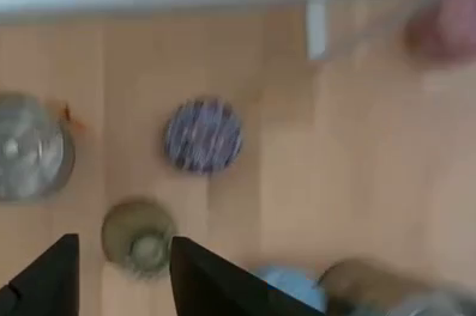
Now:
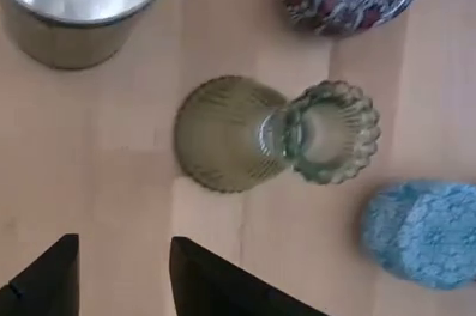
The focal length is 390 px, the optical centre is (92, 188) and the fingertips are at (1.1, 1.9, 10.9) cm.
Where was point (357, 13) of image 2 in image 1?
[200, 164]
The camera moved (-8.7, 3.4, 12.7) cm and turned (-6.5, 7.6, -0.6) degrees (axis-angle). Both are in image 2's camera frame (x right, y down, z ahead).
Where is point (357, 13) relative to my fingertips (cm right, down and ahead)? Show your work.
In image 1: (200, 164)
Lens distortion: small
Corrected for the turn = (200, 164) rotated by (6.5, -7.6, 0.6) degrees = (147, 121)
Shift in x = 147 - 357 = -210 px
Pixels from centre = 147 - 92 = 55 px
Depth = (focal length * move right - pixels from centre * move ahead) / shift = (390 * (-8.7) - 55 * 12.7) / (-210) = (-3393 - 698.5) / (-210) = -4091.5 / (-210) = 19.5 cm
Right of the camera ≈ 13.5 cm
Down from the camera ≈ -8.9 cm
Offset = (right, down, depth) - fingertips = (13.5, -8.9, 19.5) - (1.1, 1.9, 10.9) = (12.4, -10.8, 8.6) cm
Between the fingers? no
